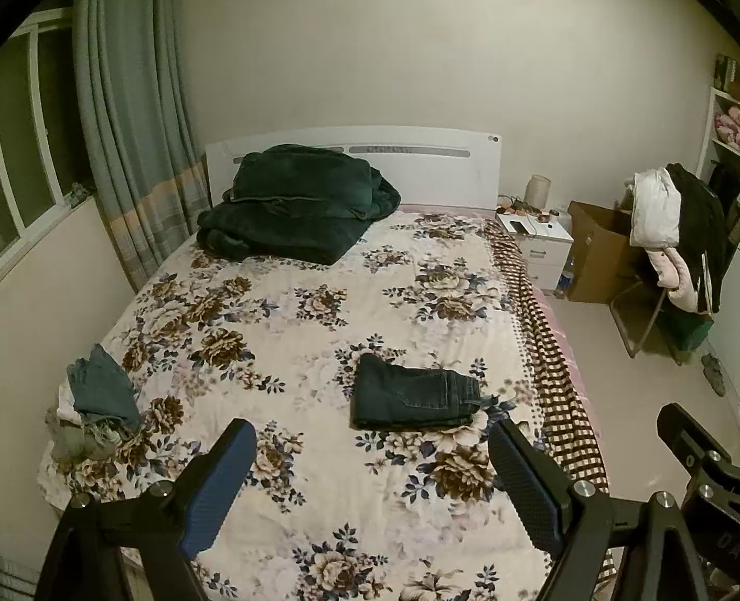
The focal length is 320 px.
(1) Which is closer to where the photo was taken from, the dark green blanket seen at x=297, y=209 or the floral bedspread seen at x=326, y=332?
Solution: Should be the floral bedspread.
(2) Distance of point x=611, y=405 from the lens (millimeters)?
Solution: It's 1243 millimeters away.
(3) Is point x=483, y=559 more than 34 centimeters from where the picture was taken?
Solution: yep
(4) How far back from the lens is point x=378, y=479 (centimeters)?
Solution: Roughly 63.2 centimeters.
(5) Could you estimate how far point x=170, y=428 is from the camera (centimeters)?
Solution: 69.8 centimeters or so.
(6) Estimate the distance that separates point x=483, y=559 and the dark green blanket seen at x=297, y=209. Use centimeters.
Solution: About 143.1 centimeters apart.
